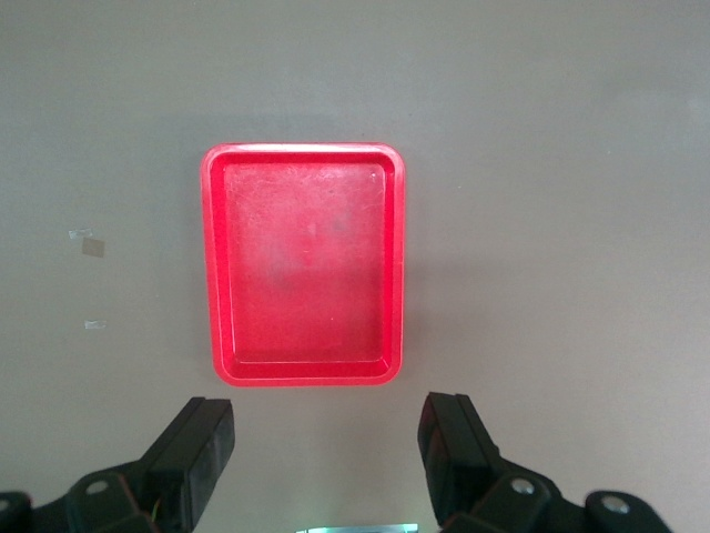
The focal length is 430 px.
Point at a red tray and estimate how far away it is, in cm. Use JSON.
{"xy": [304, 219], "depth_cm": 59.2}
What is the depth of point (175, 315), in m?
0.614
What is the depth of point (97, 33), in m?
0.542
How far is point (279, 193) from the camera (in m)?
0.584
